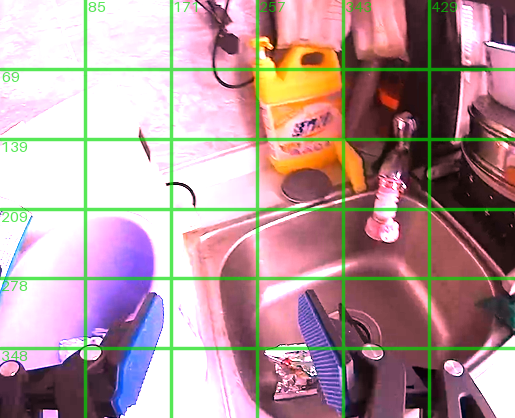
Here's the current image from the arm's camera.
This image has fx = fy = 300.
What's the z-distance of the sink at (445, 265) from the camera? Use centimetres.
37.5 centimeters
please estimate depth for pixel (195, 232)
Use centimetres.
43.9 centimeters
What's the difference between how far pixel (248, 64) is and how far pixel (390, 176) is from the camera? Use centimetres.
12.2 centimeters
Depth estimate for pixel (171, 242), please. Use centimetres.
38.1 centimeters
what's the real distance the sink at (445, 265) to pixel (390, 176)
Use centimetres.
18.7 centimeters
